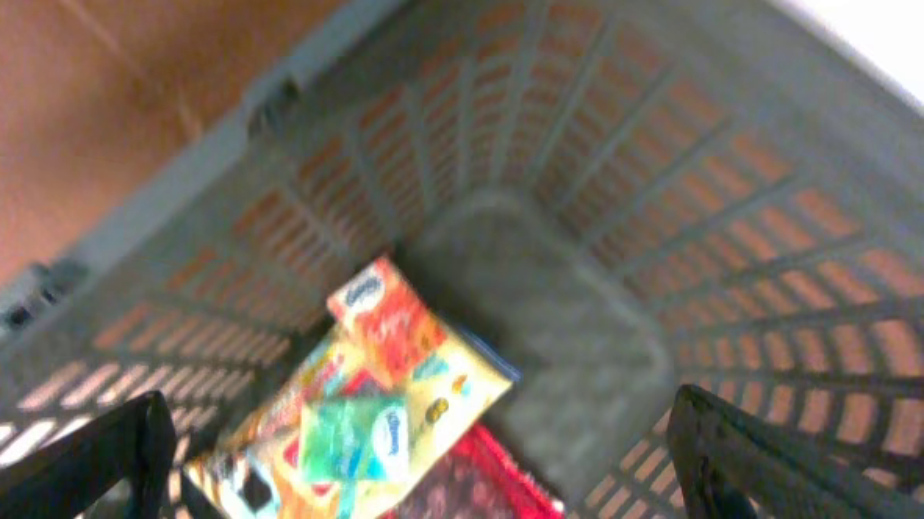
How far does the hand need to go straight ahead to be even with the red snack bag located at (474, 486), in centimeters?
About 17.8 centimeters along the axis.
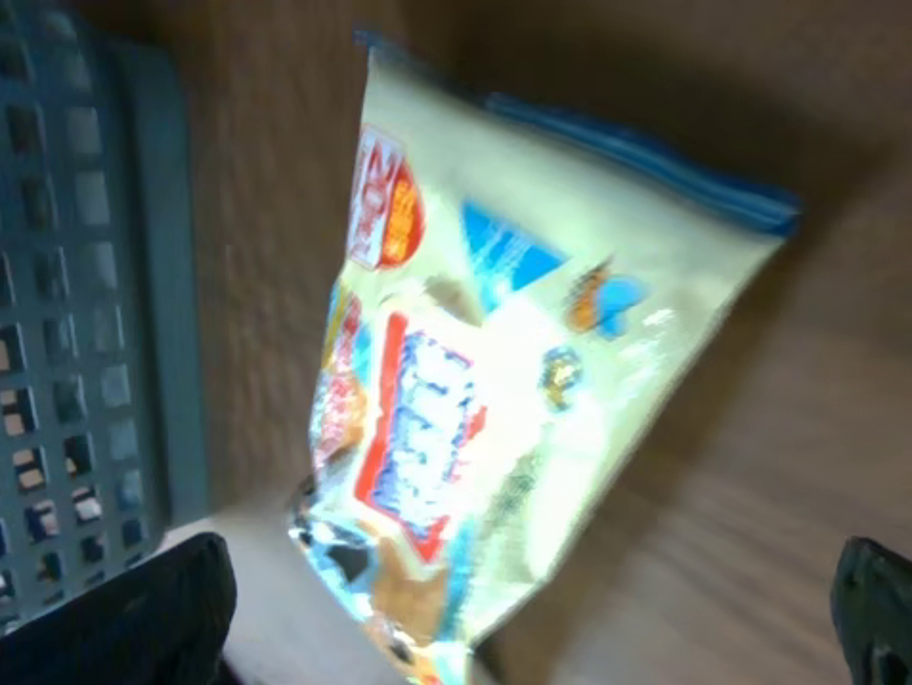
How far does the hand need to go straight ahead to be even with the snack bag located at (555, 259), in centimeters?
About 7.7 centimeters along the axis.
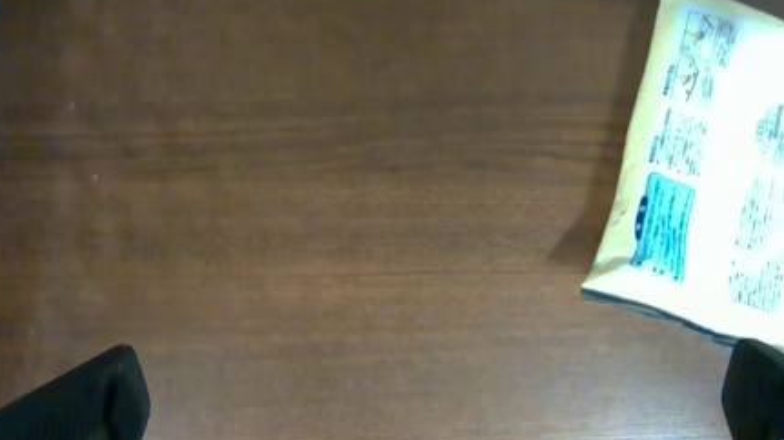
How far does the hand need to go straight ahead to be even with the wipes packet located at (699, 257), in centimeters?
About 23.6 centimeters along the axis.
